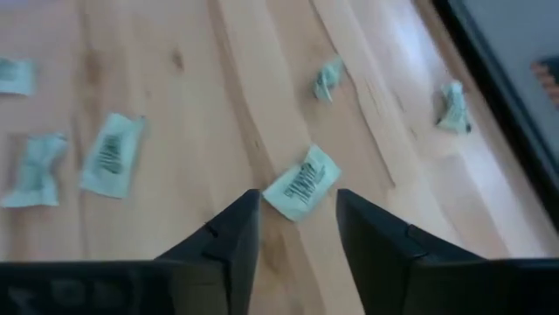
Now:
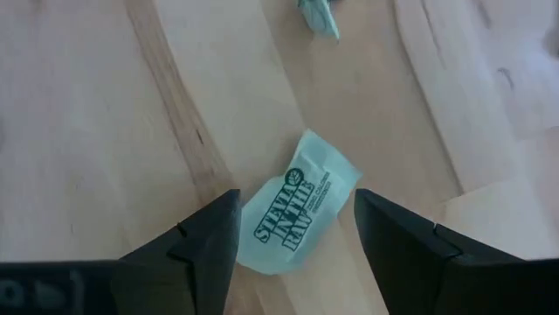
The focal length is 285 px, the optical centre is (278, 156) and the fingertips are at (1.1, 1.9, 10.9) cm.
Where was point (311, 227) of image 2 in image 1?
[315, 193]
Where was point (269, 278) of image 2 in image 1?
[290, 222]
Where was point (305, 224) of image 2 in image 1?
[312, 190]
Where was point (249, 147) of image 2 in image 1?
[282, 149]
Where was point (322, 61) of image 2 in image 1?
[322, 113]
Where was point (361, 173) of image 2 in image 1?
[341, 170]
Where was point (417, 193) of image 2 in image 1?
[371, 184]
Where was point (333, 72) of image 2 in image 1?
[327, 118]
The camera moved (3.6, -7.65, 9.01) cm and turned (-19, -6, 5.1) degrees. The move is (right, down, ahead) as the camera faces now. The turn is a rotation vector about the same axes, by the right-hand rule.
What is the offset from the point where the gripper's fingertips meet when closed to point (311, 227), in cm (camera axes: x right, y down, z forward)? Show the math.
Match in image 1: (315, 193)
Lens distortion: small
Corrected for the turn = (315, 193) rotated by (19, 6, -5.1) degrees = (346, 92)
Parallax in y = 92 - 227 = -135 px
Pixels from centre = 92 - 156 = -64 px
Depth = (focal length × move down - pixels from centre × move ahead) / parallax = (285 × (-7.65) - (-64) × 9.01) / (-135) = (-2180.25 - (-576.64)) / (-135) = -1603.61 / (-135) = 11.9 cm
Right of the camera = (x - centre x) × depth / focal length = (311 - 278) × 11.9 / 285 = 1.4 cm
Down from the camera = (y - centre y) × depth / focal length = (227 - 156) × 11.9 / 285 = 3.0 cm
From the fingertips = (right, down, depth) - fingertips = (1.4, 3.0, 11.9) - (1.1, 1.9, 10.9) = (0.3, 1.1, 1.0) cm
Between the fingers? maybe
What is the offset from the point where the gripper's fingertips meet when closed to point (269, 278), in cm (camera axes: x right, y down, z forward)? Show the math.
Match in image 1: (290, 222)
Lens distortion: small
Corrected for the turn = (290, 222) rotated by (19, 6, -5.1) degrees = (321, 124)
Parallax in y = 124 - 278 = -154 px
Pixels from centre = 124 - 156 = -32 px
Depth = (focal length × move down - pixels from centre × move ahead) / parallax = (285 × (-7.65) - (-32) × 9.01) / (-154) = (-2180.25 - (-288.32)) / (-154) = -1891.93 / (-154) = 12.3 cm
Right of the camera = (x - centre x) × depth / focal length = (269 - 278) × 12.3 / 285 = -0.4 cm
Down from the camera = (y - centre y) × depth / focal length = (278 - 156) × 12.3 / 285 = 5.3 cm
From the fingertips = (right, down, depth) - fingertips = (-0.4, 5.3, 12.3) - (1.1, 1.9, 10.9) = (-1.5, 3.4, 1.4) cm
Between the fingers? no
